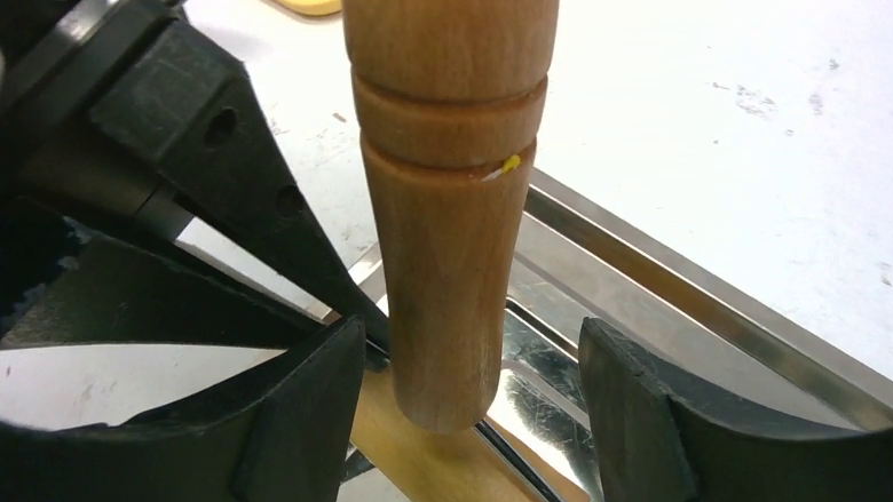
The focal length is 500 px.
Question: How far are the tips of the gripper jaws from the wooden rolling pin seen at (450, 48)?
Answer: around 94 millimeters

